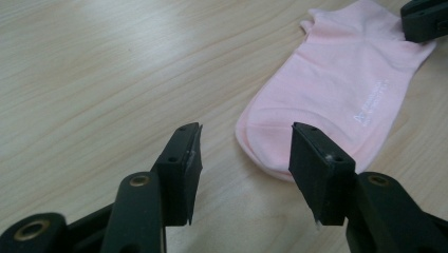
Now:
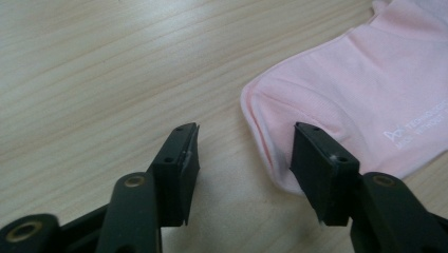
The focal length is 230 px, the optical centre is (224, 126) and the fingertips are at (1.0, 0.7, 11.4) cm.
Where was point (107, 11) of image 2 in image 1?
[118, 59]
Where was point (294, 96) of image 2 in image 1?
[279, 117]
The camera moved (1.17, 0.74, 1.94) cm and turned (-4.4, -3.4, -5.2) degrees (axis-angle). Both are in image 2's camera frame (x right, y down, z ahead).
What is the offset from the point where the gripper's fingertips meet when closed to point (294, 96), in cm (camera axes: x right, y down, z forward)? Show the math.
Same point in image 1: (279, 117)
Lens distortion: small
With the camera's turn undone = (279, 117) rotated by (4.4, 3.4, 5.2) degrees = (295, 105)
Parallax in y = 105 - 96 = 9 px, too small to triangulate
Estimated depth ≈ 10.8 cm
Right of the camera = (x - centre x) × depth / focal length = (294 - 224) × 10.8 / 230 = 3.3 cm
Down from the camera = (y - centre y) × depth / focal length = (96 - 126) × 10.8 / 230 = -1.4 cm
From the fingertips = (right, down, depth) - fingertips = (3.3, -1.4, 10.8) - (1.0, 0.7, 11.4) = (2.3, -2.1, -0.6) cm
Between the fingers? no
